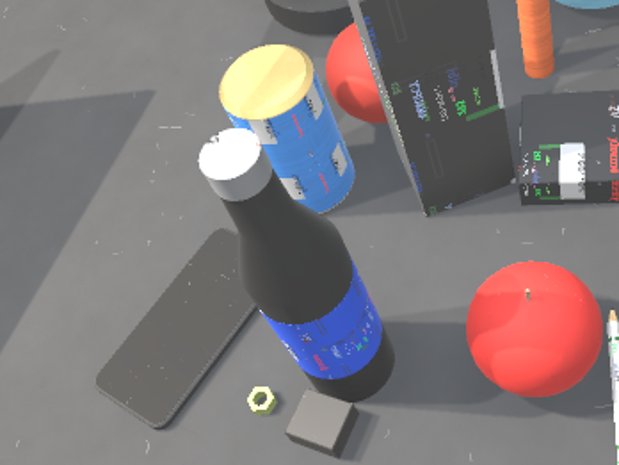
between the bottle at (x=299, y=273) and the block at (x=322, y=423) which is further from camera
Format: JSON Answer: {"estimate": "block"}
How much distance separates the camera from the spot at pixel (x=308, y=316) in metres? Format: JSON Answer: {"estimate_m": 0.481}
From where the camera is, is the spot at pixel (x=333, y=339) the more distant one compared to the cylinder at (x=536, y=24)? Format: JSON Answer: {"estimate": false}
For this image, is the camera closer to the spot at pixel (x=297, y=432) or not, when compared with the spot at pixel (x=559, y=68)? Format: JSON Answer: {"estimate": true}
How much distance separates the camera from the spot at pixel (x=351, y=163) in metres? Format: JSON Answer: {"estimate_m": 0.669}
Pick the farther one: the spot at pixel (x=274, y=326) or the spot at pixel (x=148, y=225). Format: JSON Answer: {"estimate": "spot at pixel (x=148, y=225)"}
